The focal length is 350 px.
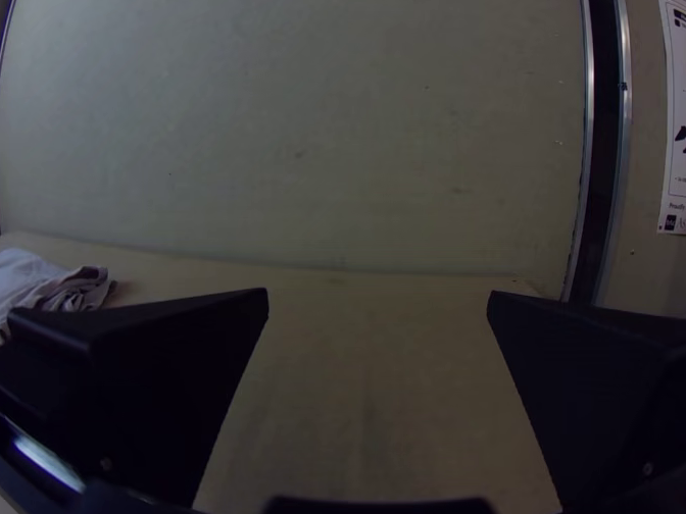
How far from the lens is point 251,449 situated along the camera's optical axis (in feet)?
0.73

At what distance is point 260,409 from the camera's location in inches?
10.47

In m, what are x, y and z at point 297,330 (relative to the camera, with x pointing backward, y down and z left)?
(-0.390, 0.084, 0.052)

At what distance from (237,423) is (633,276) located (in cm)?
73.3

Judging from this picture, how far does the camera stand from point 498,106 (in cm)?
48.8

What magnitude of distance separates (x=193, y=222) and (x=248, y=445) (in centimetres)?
46.4

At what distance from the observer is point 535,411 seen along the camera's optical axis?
0.246ft

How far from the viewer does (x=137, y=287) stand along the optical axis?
0.46m

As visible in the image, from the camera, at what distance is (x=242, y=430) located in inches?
9.43

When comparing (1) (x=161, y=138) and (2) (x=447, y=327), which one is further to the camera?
(1) (x=161, y=138)

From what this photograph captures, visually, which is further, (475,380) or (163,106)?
(163,106)

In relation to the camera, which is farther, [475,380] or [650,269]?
[650,269]

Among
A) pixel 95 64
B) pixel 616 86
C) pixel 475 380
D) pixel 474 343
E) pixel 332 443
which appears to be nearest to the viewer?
pixel 332 443

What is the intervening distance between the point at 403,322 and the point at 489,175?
287 mm

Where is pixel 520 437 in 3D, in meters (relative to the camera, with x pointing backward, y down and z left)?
(-0.226, 0.148, -0.133)

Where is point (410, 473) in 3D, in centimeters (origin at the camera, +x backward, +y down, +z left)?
(-20.7, 15.2, -4.2)

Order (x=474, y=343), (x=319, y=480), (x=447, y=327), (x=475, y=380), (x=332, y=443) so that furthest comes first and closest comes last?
1. (x=447, y=327)
2. (x=474, y=343)
3. (x=475, y=380)
4. (x=332, y=443)
5. (x=319, y=480)

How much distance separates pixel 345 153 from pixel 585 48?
48.1 centimetres

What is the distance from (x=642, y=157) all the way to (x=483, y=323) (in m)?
0.47

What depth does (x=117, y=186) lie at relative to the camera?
59.4 cm

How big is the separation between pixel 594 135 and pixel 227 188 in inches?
25.84

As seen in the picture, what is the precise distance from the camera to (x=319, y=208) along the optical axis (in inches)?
22.28

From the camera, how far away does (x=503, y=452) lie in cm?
21.4
